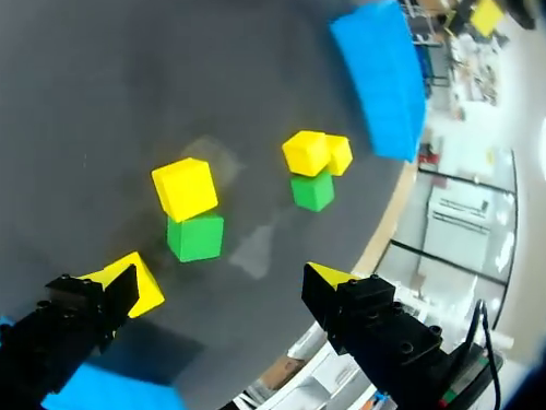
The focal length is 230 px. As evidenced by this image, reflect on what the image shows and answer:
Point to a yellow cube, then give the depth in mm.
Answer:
[186, 188], 127 mm

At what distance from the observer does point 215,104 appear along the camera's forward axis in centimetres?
15.3

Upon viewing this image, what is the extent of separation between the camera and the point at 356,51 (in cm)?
23.0

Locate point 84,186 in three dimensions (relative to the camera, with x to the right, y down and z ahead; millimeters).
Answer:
(-115, -10, 108)

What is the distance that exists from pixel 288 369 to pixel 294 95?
159.3 cm

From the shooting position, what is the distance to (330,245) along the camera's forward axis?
296 mm

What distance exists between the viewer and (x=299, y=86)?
7.90 inches

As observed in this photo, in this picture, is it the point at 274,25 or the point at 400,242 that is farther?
the point at 400,242

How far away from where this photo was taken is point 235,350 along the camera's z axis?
24.1 cm

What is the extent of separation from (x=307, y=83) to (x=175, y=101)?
13.4 centimetres

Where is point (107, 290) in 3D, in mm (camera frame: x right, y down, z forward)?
(-59, 34, 66)

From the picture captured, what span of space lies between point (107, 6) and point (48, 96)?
0.074 metres

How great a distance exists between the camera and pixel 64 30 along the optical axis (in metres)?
0.066

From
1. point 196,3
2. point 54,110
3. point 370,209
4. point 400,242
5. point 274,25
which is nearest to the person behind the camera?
point 54,110

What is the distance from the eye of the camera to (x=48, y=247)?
0.097 meters

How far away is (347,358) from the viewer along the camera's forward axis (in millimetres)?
1068

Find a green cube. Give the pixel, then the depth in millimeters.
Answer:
[194, 238], 138 millimeters

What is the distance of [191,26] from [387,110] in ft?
0.872

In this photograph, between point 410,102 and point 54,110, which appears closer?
point 54,110
